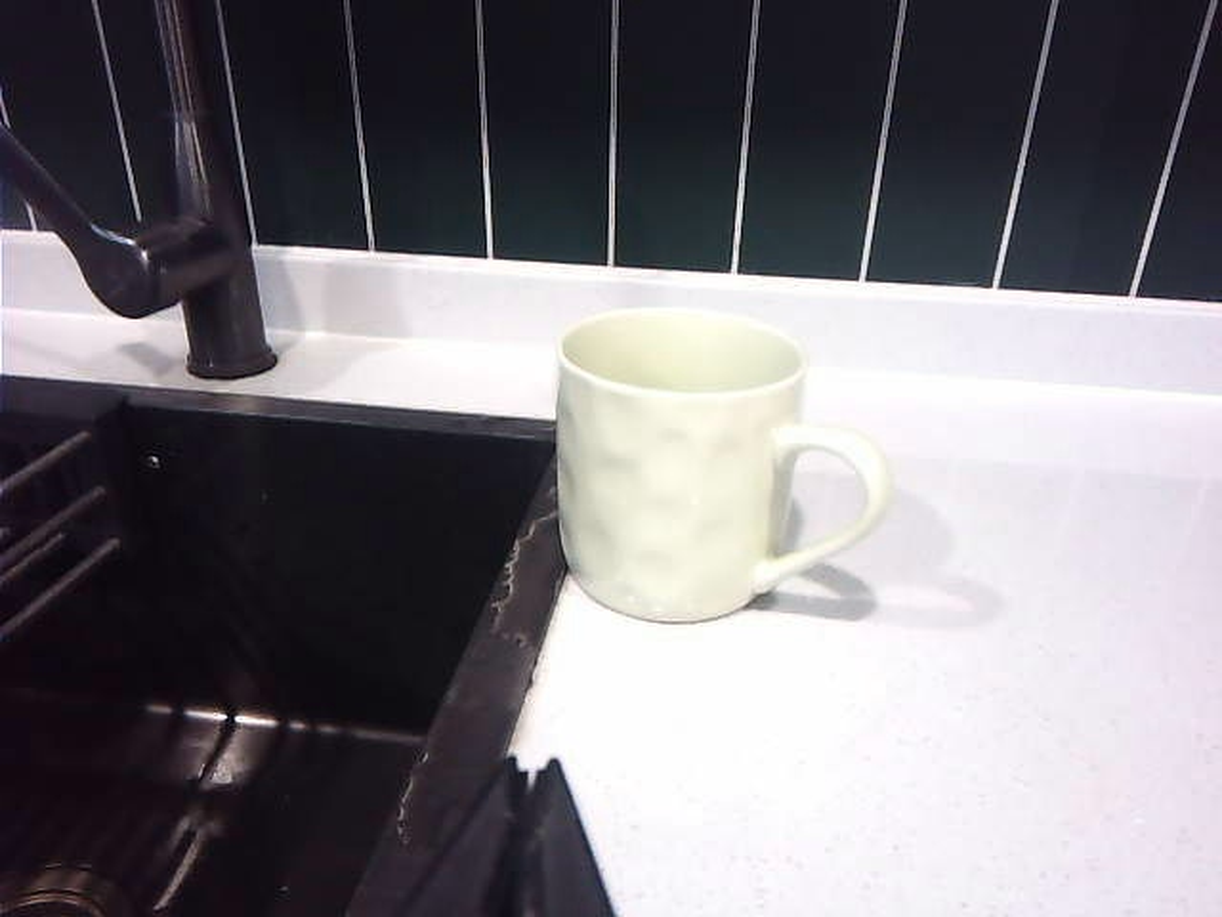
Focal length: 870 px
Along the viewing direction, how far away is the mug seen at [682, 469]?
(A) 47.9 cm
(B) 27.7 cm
B
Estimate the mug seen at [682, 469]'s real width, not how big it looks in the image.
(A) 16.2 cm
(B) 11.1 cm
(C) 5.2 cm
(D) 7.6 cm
B
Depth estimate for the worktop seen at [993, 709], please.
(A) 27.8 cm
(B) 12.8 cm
A
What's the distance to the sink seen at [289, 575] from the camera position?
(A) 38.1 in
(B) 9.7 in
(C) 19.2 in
C
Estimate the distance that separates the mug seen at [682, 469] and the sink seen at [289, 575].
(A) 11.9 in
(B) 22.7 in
A
